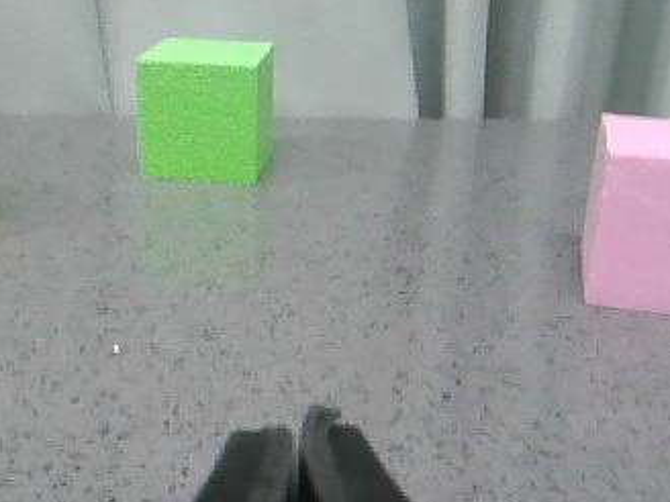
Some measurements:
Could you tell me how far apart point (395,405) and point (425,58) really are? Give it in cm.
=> 38.5 cm
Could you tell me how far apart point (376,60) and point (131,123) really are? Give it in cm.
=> 15.9 cm
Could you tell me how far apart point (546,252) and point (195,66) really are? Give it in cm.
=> 19.0 cm
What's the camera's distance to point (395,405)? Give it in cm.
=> 30.9 cm
